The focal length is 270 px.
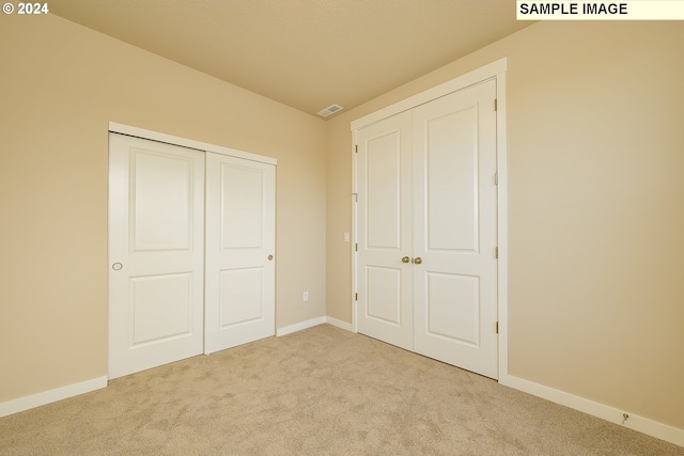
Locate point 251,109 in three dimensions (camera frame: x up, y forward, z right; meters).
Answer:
(1.39, 3.21, -1.06)

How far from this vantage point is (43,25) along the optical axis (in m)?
2.03

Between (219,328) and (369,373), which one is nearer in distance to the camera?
(369,373)

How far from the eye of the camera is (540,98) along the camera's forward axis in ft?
6.97

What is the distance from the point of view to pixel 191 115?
2.77 meters

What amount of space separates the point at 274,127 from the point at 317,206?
3.83 feet

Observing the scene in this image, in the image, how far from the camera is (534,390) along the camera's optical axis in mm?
2090

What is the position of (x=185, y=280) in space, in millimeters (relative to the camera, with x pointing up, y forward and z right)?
(-525, 2748, -1568)

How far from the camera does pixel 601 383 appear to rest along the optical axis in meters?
1.84

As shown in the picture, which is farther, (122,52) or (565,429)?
(122,52)

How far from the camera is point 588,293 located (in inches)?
74.8

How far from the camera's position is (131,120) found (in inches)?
94.7

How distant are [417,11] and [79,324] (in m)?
3.52

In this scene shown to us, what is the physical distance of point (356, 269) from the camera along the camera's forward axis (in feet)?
11.5

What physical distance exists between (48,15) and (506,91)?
11.8 feet

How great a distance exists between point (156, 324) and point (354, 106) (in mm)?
3273

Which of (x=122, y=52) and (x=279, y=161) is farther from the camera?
(x=279, y=161)

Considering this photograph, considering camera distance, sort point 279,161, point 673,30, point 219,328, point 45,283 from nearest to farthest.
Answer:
point 673,30 → point 45,283 → point 219,328 → point 279,161

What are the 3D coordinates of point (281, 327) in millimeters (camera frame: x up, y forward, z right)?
(-1235, 3408, -750)

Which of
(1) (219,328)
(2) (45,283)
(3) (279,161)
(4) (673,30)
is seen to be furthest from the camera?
(3) (279,161)

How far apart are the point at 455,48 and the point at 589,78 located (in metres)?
1.05

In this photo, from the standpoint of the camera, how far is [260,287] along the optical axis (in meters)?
3.28

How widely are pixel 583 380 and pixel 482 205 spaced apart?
1.43 metres
